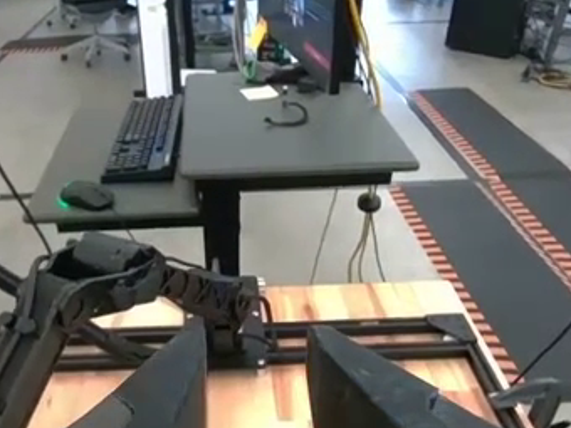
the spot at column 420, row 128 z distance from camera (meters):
3.93
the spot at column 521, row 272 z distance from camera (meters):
2.53
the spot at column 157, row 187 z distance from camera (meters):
1.15
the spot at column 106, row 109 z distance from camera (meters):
1.51
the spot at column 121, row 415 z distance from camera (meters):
0.07
